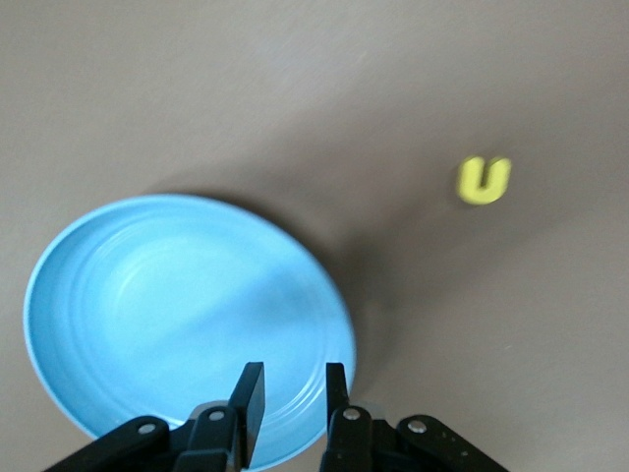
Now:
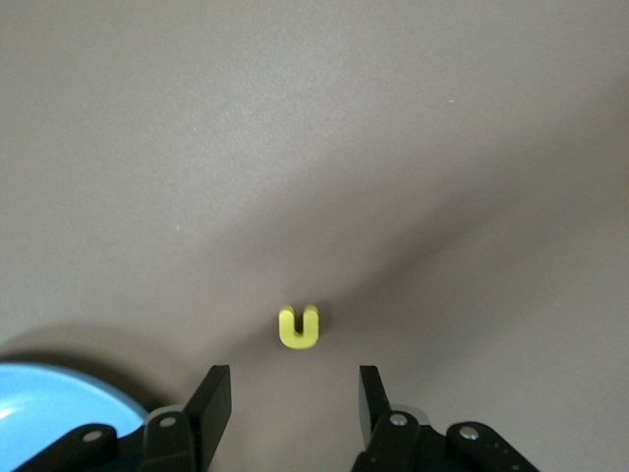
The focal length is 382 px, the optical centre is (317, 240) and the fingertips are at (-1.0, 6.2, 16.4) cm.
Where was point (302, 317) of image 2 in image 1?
[488, 170]
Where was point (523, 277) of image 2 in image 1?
out of view
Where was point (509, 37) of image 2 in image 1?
out of view
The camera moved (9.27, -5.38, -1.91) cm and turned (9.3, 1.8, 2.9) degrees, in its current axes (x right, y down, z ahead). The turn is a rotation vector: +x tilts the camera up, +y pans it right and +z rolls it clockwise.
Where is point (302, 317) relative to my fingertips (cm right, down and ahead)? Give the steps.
Same point in image 1: (488, 170)
Lens distortion: small
Without the rotation = (488, 170) rotated by (-9.3, -1.8, -2.9) degrees = (469, 225)
Shift in x = 469 - 302 = 167 px
Pixels from centre = 469 - 317 = 152 px
Depth = (focal length * move right - pixels from centre * move ahead) / shift = (382 * 9.27 - 152 * (-1.91)) / 167 = (3541.14 - (-290.32)) / 167 = 3831.46 / 167 = 22.9 cm
Right of the camera = (x - centre x) * depth / focal length = (302 - 317) * 22.9 / 382 = -0.9 cm
Down from the camera = (y - centre y) * depth / focal length = (317 - 240) * 22.9 / 382 = 4.6 cm
Offset = (right, down, depth) - fingertips = (-0.9, 4.6, 22.9) - (-1.0, 6.2, 16.4) = (0.1, -1.6, 6.5) cm
Would the fingertips close on that exact spot? no
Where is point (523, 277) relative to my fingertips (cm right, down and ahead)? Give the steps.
Same point in image 1: out of view, so can't triangulate
Depth ≈ 22.8 cm
Right of the camera = (x - centre x) * depth / focal length = (523 - 317) * 22.8 / 382 = 12.3 cm
Down from the camera = (y - centre y) * depth / focal length = (277 - 240) * 22.8 / 382 = 2.2 cm
Offset = (right, down, depth) - fingertips = (12.3, 2.2, 22.8) - (-1.0, 6.2, 16.4) = (13.3, -4.0, 6.4) cm
Would the fingertips close on that exact spot? no
